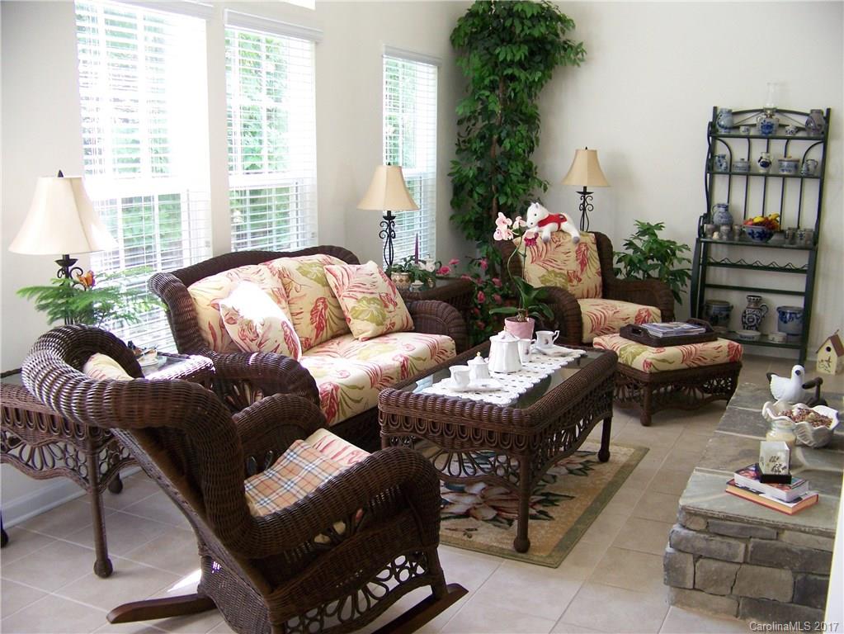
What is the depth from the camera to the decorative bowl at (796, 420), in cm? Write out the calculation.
Edge pixels: (762, 416), (839, 422)
True size across the line of sight: about 30.4 cm
Size in the image = sqrt((839 - 762)^2 + (422 - 416)^2) = 77 px
Focal length: about 850 px
Depth = focal length * true size / size in the image = 850 * 30.4 / 77 = 335.6 cm
